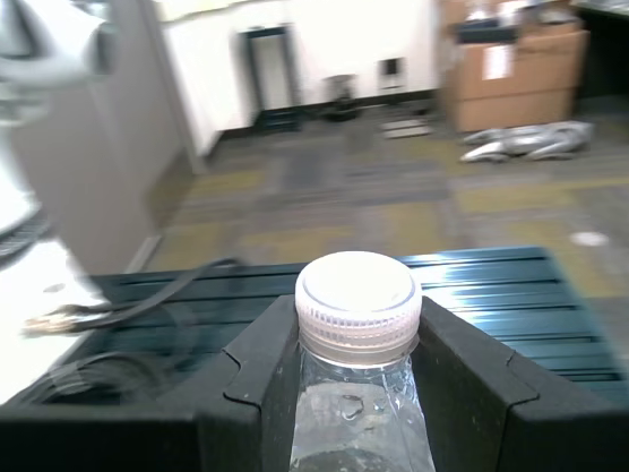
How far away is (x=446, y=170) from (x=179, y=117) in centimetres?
164.6

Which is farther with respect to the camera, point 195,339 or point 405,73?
point 405,73

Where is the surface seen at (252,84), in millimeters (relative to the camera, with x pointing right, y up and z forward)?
(-472, 1157, 3371)

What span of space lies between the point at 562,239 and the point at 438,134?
1.403m

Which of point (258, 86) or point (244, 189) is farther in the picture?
point (258, 86)

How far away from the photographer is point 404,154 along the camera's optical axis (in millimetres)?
2798

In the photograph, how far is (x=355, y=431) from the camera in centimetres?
9.2

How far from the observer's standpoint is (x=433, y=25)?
10.598 ft

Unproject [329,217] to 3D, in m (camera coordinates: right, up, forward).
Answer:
(0.076, 0.091, 2.236)

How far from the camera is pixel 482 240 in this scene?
1906mm

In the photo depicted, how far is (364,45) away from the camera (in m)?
3.305

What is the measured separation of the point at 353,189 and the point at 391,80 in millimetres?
1419

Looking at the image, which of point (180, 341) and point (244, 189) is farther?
point (244, 189)

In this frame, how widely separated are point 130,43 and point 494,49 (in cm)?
208.2

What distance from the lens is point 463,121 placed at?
2.911 metres

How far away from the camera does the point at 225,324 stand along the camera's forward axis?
1.613ft

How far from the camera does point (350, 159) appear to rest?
2.860 meters
